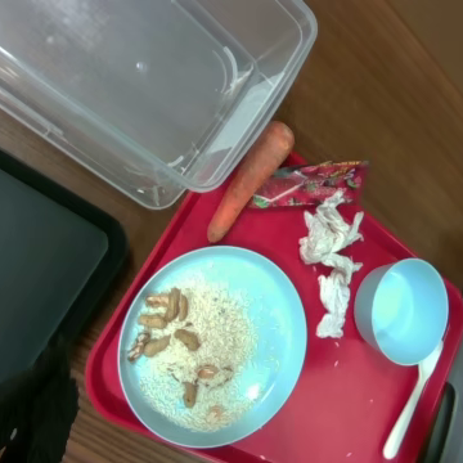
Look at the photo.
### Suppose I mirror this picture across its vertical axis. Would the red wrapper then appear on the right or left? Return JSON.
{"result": "left"}

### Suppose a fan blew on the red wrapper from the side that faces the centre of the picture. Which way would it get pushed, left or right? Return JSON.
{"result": "right"}

